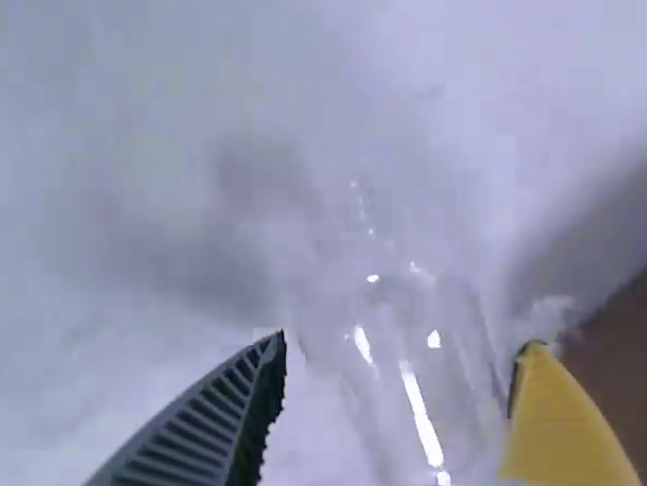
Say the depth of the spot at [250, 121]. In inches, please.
It's about 5.2 inches away.
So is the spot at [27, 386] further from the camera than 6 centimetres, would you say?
Yes.
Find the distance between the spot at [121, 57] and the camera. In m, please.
0.120 metres from the camera.
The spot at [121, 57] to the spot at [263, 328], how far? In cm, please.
approx 8.0 centimetres
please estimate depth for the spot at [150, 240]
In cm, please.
13.0 centimetres.
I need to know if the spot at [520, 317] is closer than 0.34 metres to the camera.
Yes.
